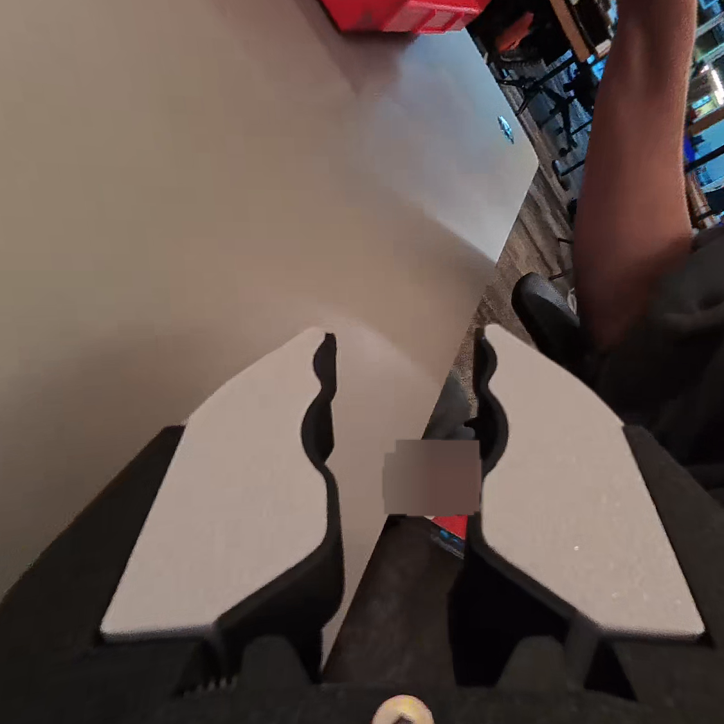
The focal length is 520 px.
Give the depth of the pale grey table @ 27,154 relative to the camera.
17.1 cm
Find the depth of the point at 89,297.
16.8 cm
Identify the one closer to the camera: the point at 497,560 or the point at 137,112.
the point at 497,560
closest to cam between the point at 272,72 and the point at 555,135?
the point at 272,72
